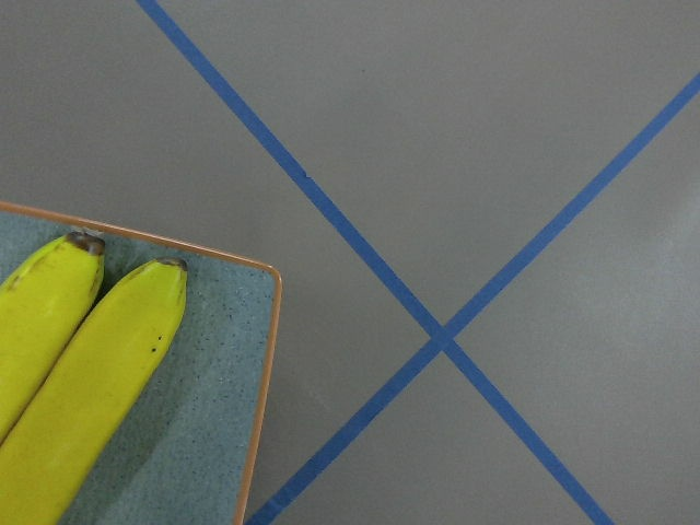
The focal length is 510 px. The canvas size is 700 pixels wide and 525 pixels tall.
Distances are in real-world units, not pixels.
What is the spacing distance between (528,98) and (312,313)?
0.22 meters

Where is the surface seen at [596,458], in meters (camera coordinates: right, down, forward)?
(0.159, 0.125, 0.326)

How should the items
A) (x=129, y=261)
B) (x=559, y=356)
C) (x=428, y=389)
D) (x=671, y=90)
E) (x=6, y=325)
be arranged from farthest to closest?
(x=671, y=90) → (x=559, y=356) → (x=428, y=389) → (x=129, y=261) → (x=6, y=325)

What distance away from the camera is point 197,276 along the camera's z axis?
0.802ft

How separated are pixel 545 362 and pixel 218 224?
0.23 metres

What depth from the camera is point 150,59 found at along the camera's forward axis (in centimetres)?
31.1

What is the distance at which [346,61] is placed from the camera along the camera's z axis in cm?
33.7

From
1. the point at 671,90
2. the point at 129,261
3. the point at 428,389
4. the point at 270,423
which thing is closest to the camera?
the point at 129,261

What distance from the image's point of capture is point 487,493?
30.9 centimetres

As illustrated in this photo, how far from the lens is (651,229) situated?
363mm

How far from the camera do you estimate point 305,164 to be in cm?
32.0

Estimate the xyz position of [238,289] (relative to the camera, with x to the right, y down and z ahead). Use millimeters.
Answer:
(-53, 12, 243)

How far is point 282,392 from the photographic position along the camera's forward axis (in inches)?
11.59

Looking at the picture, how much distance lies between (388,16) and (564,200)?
176 millimetres

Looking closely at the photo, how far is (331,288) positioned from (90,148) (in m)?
0.16

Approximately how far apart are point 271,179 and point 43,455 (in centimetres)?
18.6

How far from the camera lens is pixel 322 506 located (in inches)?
11.35

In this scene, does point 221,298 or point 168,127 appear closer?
point 221,298

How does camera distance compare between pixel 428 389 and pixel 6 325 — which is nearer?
pixel 6 325

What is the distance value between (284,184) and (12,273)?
0.15 meters

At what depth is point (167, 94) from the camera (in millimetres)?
310

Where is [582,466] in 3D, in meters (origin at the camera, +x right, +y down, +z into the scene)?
(0.148, 0.129, 0.323)
